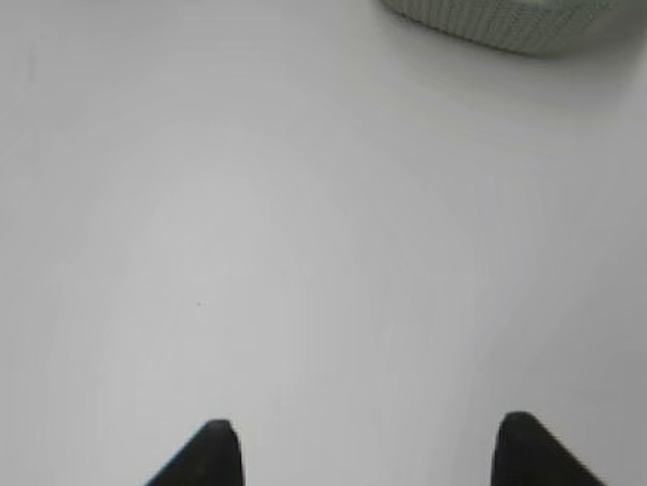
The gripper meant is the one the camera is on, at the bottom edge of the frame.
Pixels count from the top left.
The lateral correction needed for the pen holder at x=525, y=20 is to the right.
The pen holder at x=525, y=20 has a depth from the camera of 34.9 cm.
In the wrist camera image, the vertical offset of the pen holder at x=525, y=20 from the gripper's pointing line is 5.7 cm up.
